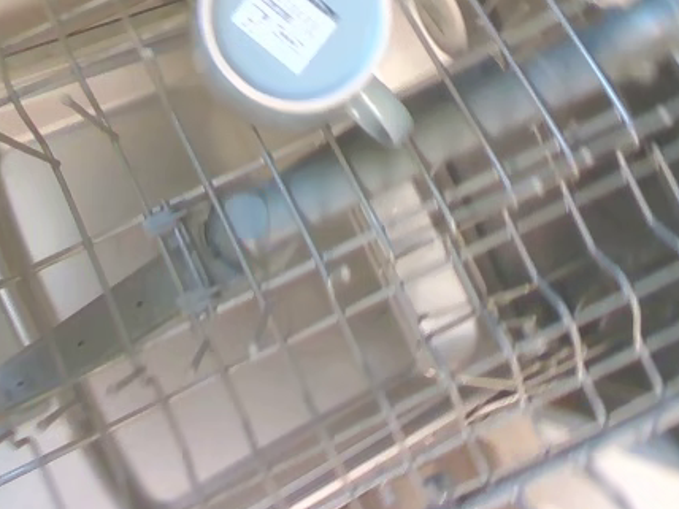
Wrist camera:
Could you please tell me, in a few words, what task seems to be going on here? Loading or unloading a dishwasher
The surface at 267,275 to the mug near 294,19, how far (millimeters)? 136 millimeters.
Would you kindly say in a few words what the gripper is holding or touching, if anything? Nothing that can be seen; no gripper is in view
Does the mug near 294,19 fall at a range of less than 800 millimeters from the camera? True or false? True.
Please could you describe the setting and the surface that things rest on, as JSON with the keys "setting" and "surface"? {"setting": "inside of a dishwasher", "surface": "metal wire rack"}
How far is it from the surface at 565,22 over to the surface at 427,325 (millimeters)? 379 millimeters.
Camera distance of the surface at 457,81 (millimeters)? 467 millimeters.
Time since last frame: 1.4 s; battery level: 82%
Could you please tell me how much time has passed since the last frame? 1.4 s
